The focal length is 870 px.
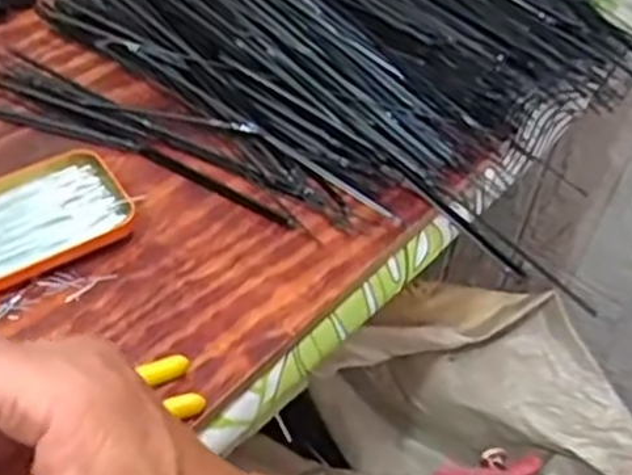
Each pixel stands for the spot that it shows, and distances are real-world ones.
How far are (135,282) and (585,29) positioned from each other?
0.407m

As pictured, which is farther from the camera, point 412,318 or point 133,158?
point 412,318

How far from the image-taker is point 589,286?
98.7 cm

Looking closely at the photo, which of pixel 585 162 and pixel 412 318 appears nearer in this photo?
pixel 412 318

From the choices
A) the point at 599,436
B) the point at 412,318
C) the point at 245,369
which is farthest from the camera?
the point at 412,318

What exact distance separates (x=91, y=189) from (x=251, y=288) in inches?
4.94

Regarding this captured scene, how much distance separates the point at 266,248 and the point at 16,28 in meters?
0.289

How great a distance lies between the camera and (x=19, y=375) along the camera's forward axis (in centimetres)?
23.8

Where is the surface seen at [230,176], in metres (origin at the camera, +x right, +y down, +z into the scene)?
(-0.058, -0.041, 0.585)

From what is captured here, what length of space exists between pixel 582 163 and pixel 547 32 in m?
0.266

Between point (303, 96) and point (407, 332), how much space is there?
9.81 inches

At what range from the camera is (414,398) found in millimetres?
809

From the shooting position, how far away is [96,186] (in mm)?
558

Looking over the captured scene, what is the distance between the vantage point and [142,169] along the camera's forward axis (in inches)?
23.06

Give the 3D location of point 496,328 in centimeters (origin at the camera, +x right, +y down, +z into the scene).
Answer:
(15.6, 7.9, 75.3)

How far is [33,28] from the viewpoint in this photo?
66.9 centimetres

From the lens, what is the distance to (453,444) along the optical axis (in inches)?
31.93

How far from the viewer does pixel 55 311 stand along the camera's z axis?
0.508 metres

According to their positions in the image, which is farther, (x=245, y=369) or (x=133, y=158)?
(x=133, y=158)

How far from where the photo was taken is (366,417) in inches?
34.26

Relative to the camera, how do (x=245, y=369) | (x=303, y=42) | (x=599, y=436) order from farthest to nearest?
(x=599, y=436), (x=303, y=42), (x=245, y=369)

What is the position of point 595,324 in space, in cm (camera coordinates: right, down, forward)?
(32.1, 10.0, 99.9)

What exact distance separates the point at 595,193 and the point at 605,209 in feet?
0.070
